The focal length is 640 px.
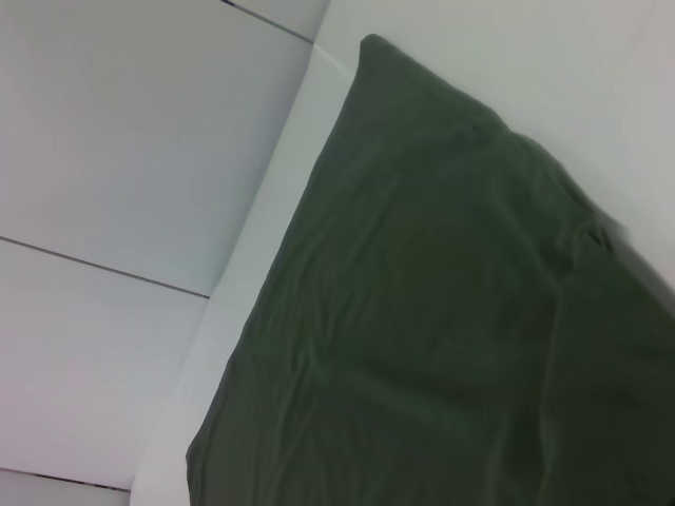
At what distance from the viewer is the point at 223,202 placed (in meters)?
0.904

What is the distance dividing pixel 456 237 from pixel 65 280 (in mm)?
708

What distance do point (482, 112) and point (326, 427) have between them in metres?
0.237

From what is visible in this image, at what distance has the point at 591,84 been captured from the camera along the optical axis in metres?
0.303

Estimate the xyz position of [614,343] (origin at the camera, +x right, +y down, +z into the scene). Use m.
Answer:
(0.096, 0.031, 0.230)

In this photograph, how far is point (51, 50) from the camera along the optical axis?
0.769 meters

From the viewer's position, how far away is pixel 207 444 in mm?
721

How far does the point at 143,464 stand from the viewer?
3.460 ft

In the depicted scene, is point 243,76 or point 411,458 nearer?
point 411,458

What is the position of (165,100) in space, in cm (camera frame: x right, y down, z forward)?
(-22.9, -19.9, 82.5)

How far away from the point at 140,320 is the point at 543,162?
780 mm

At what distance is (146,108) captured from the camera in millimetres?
823

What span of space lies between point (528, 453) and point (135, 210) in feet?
2.405

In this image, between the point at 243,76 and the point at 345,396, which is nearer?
the point at 345,396

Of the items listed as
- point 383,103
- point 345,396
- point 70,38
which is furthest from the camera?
point 70,38

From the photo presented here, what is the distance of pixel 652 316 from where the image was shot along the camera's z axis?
220mm

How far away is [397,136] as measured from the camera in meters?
0.484

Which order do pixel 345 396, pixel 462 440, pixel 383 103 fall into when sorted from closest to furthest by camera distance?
1. pixel 462 440
2. pixel 345 396
3. pixel 383 103

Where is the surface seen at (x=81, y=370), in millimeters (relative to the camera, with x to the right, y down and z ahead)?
(-396, 174, 975)

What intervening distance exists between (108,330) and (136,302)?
6.3cm

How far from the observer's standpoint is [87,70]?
78.8 centimetres

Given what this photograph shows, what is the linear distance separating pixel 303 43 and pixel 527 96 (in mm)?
540

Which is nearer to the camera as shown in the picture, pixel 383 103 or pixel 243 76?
pixel 383 103
